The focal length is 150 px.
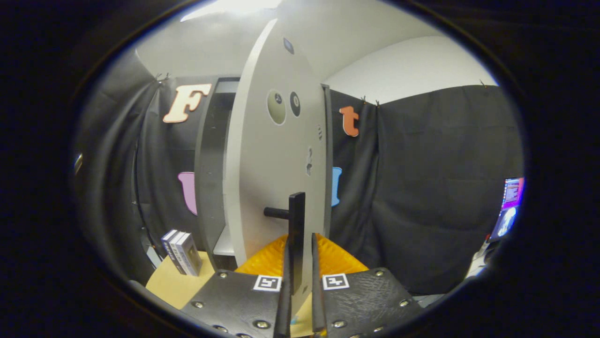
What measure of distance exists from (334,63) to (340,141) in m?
2.18

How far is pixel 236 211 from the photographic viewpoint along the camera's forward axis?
0.361ft

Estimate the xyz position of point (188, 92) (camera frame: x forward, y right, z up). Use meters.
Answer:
(0.635, -0.738, 0.615)

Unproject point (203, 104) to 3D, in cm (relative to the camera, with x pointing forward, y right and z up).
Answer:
(69.1, -60.3, 49.1)

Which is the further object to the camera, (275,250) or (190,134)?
(190,134)

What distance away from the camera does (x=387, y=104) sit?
114.1 cm

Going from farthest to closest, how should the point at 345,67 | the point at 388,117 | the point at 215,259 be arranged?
the point at 345,67 → the point at 388,117 → the point at 215,259

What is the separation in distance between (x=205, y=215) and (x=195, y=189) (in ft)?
0.30

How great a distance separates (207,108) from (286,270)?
48.6 cm

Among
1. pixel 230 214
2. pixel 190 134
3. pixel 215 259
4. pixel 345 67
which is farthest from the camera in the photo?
pixel 345 67

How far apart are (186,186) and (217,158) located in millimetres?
412

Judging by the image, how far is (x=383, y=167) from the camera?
1211 millimetres

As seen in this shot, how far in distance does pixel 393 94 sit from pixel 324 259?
1793 mm

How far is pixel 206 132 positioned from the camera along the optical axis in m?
0.37

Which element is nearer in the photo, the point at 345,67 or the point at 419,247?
the point at 419,247

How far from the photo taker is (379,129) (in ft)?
4.09

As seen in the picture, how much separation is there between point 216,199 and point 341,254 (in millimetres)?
511

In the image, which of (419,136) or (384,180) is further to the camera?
(384,180)

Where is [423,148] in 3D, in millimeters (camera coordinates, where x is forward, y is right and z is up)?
(853, 883, 223)

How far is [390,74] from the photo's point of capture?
1.17 meters

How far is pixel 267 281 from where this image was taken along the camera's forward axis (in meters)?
0.07

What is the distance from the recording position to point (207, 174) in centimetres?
40.7

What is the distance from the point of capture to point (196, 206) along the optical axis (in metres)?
0.34
